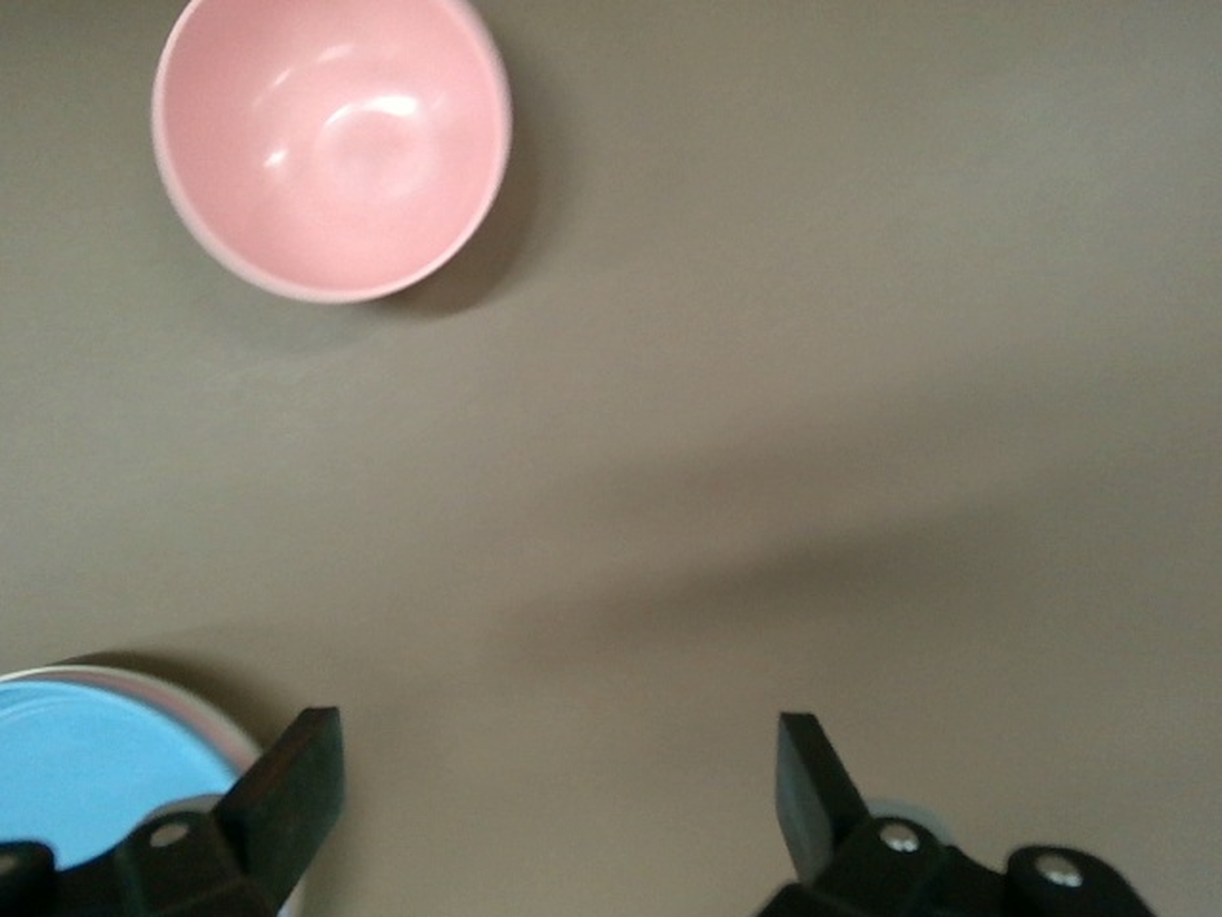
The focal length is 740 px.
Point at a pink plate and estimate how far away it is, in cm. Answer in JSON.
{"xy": [333, 134], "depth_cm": 32.8}
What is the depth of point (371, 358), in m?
0.347
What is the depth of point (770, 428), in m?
0.351
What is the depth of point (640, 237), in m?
0.345
